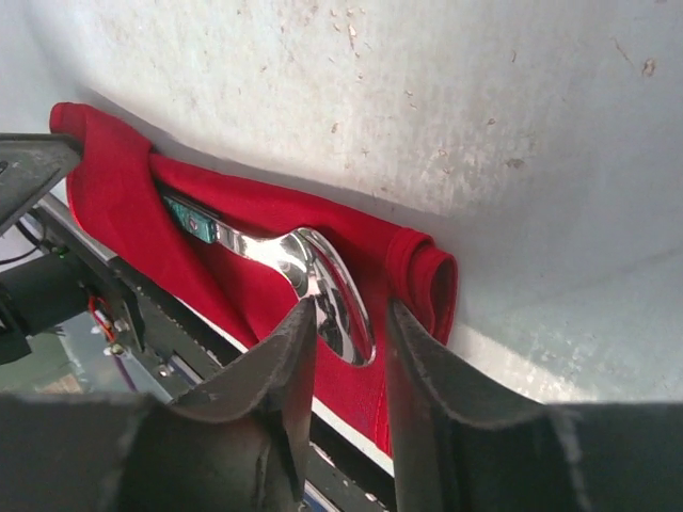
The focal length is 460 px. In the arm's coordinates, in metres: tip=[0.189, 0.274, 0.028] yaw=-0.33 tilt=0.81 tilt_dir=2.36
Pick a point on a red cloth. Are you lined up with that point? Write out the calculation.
Red cloth: at (239, 293)
Where the gripper would land if lowered straight down: (350, 308)
Error right in the picture ≈ -0.070 m
Error up in the picture ≈ -0.031 m (measured in the arm's xy plane; from this camera angle, the point appears above the landing spot)
Picture right, in the arm's axes = (cos(yaw), sin(yaw)) = (cos(-0.33), sin(-0.33)) = (0.946, -0.324)
Picture up, in the arm's axes = (-sin(yaw), cos(yaw)) = (0.324, 0.946)
Move = error right · picture right + error up · picture up = -0.070 · (0.946, -0.324) + (-0.031) · (0.324, 0.946) = (-0.076, -0.007) m
New position = tip + move = (0.189, 0.274) + (-0.076, -0.007) = (0.113, 0.267) m
Distance to move = √((-0.076)² + (-0.007)²) = 0.076 m
Lined up (within 0.02 m)? 0.076 ≥ 0.02, so no
